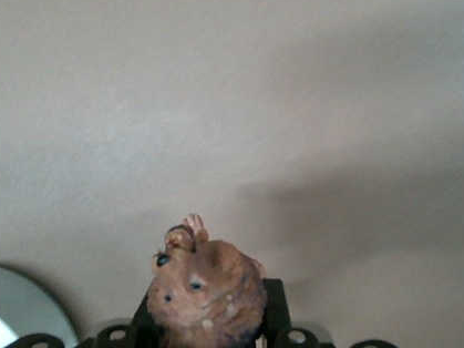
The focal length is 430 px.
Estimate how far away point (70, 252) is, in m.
0.244
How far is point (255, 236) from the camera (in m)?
0.228
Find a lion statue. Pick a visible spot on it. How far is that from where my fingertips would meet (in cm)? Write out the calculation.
Where the fingertips would meet: pixel (216, 320), depth ≈ 16.4 cm
Lion statue: pixel (204, 302), depth ≈ 10.8 cm
Forward = object depth - fingertip depth = 10.8 - 16.4 = -5.6 cm
Right of the fingertips ≈ 0.0 cm
Down from the fingertips ≈ -2.6 cm
Total distance = √(forward² + right² + down²) = √((-5.6)² + 0.0² + (-2.6)²) = 6.2 cm
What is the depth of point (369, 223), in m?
0.219
